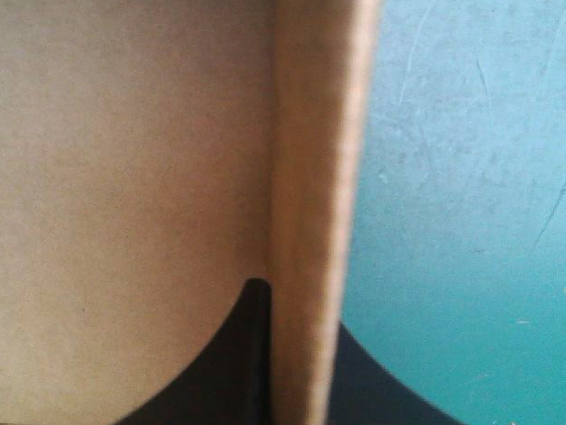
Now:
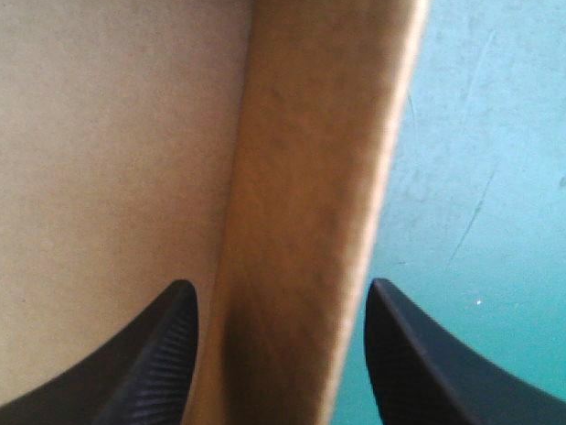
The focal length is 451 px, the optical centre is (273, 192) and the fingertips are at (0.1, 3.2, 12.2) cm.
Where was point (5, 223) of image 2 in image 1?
[59, 236]
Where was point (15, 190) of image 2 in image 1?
[64, 205]
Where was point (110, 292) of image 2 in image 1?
[163, 298]
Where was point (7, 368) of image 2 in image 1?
[75, 373]
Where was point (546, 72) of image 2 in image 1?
out of view
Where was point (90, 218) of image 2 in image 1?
[137, 227]
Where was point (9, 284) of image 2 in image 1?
[69, 294]
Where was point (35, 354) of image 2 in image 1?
[98, 359]
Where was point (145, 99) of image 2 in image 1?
[176, 104]
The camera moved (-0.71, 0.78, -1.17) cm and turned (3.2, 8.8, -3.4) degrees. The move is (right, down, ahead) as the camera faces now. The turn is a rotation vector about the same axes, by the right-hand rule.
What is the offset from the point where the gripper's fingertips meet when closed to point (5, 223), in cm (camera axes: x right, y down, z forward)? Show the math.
In image 1: (59, 236)
Lens distortion: small
With the camera's turn undone = (59, 236) rotated by (-3.2, -8.8, 3.4) degrees = (-39, 251)
Shift in x = -39 - 5 = -44 px
Pixels from centre = -39 - 273 = -312 px
Depth = (focal length · move right - pixels from centre · move ahead) / shift = (451 · (-0.71) - (-312) · (-1.17)) / (-44) = (-320.21 - 365.04) / (-44) = -685.25 / (-44) = 15.6 cm
Right of the camera ≈ -9.1 cm
Down from the camera ≈ 1.0 cm
Offset = (right, down, depth) - fingertips = (-9.1, 1.0, 15.6) - (0.1, 3.2, 12.2) = (-9.2, -2.2, 3.4) cm
Would closing now pinch that exact spot? no
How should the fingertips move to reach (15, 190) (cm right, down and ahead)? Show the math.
In image 1: (64, 205)
Lens distortion: small
With the camera's turn undone = (64, 205) rotated by (-3.2, -8.8, 3.4) degrees = (-29, 217)
Shift in x = -29 - 15 = -44 px
Pixels from centre = -29 - 273 = -302 px
Depth = (focal length · move right - pixels from centre · move ahead) / shift = (451 · (-0.71) - (-302) · (-1.17)) / (-44) = (-320.21 - 353.34) / (-44) = -673.55 / (-44) = 15.3 cm
Right of the camera = (x - centre x) · depth / focal length = (15 - 273) · 15.3 / 451 = -8.8 cm
Down from the camera = (y - centre y) · depth / focal length = (190 - 192) · 15.3 / 451 = -0.1 cm
Offset = (right, down, depth) - fingertips = (-8.8, -0.1, 15.3) - (0.1, 3.2, 12.2) = (-8.9, -3.3, 3.1) cm
Would closing now pinch that exact spot? no
